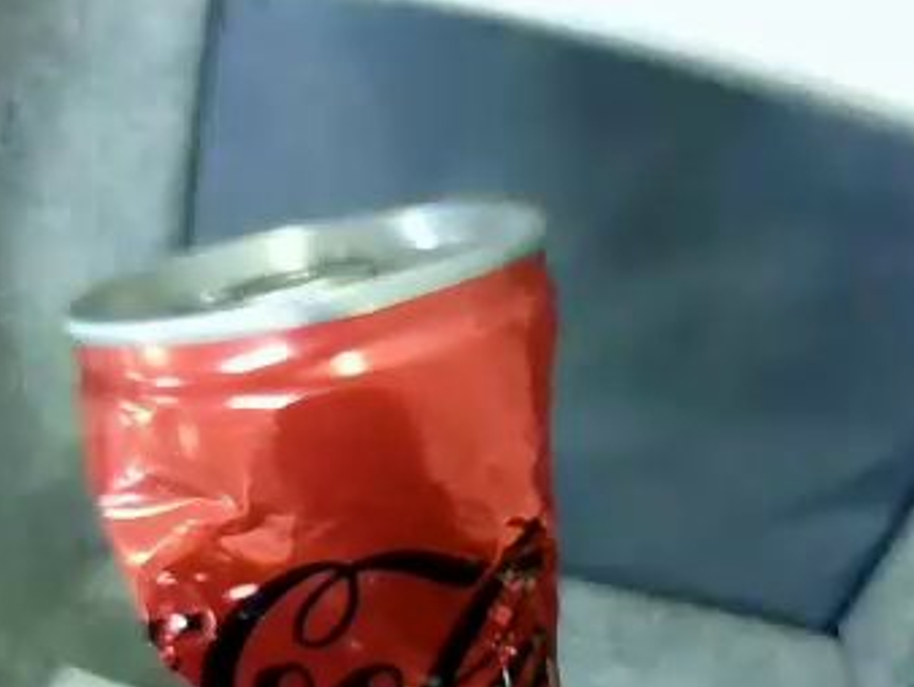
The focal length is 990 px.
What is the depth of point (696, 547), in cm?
29.6
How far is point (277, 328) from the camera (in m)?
0.10
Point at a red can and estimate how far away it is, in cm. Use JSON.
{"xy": [317, 401], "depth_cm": 9.7}
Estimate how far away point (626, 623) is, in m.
0.31
